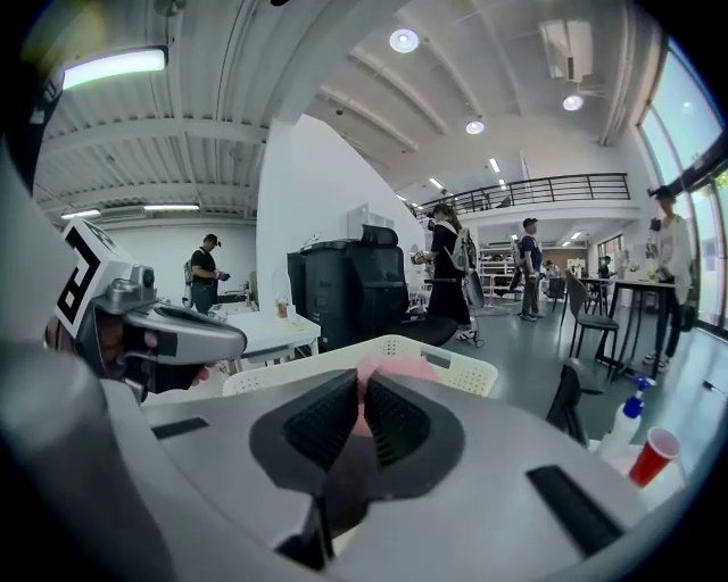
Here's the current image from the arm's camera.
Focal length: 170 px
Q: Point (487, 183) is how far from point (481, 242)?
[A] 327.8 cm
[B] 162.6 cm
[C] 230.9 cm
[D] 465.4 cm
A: C
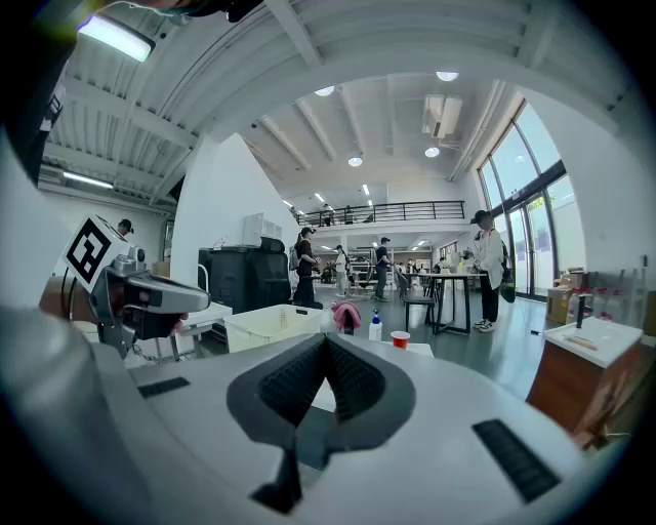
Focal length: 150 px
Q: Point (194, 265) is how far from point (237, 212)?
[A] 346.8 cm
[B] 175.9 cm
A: B
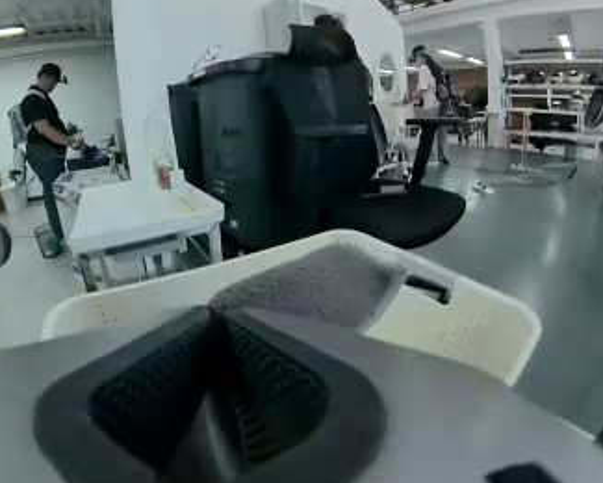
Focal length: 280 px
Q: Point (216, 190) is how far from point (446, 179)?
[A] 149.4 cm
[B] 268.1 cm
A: B
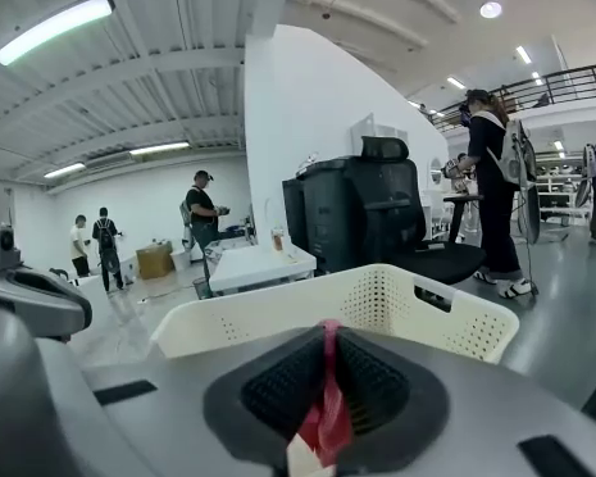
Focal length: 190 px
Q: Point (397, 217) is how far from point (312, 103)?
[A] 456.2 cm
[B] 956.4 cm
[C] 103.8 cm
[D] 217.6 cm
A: D
